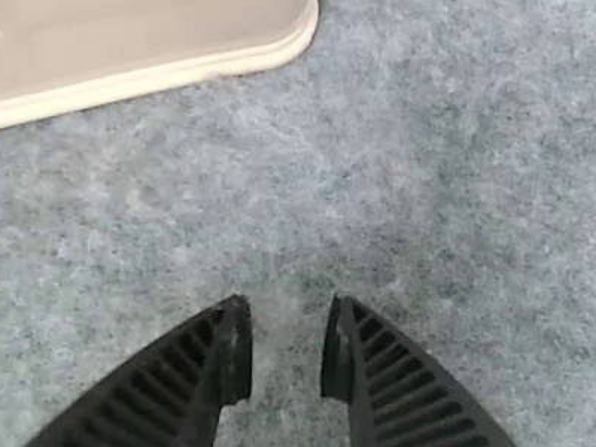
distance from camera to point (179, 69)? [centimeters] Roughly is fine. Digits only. 16
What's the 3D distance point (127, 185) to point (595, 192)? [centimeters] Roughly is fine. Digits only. 12
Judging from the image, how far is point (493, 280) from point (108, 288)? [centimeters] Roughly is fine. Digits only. 9
